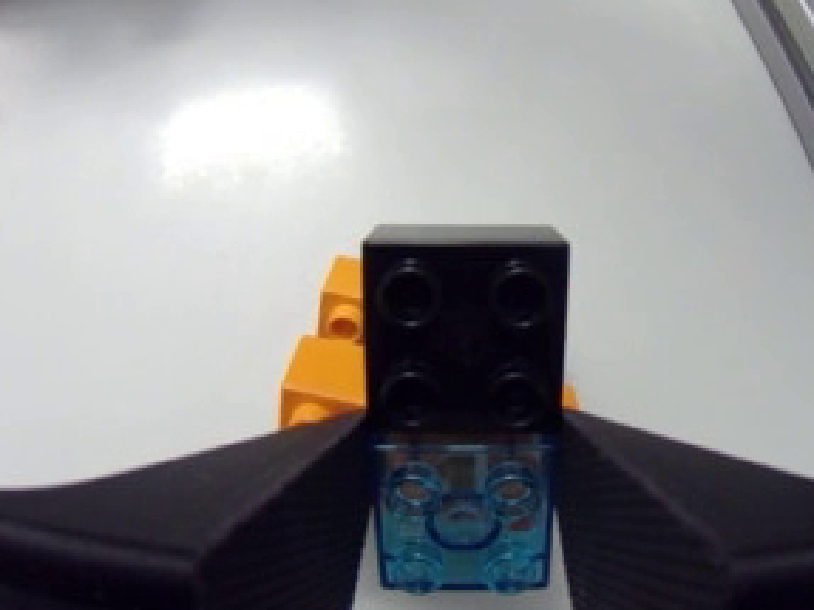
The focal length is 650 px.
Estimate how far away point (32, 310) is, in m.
0.178
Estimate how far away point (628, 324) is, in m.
0.205
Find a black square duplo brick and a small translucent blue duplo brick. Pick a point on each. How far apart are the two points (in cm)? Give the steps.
Black square duplo brick: pixel (466, 285), depth ≈ 10.4 cm
Small translucent blue duplo brick: pixel (466, 486), depth ≈ 10.2 cm
Offset in the image plane ≈ 3.4 cm
Depth offset = 10.4 - 10.2 = 0.2 cm
Total distance = √(offset in the image plane² + depth offset²) = √(3.4² + 0.2²) = 3.4 cm
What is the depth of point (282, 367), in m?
0.184
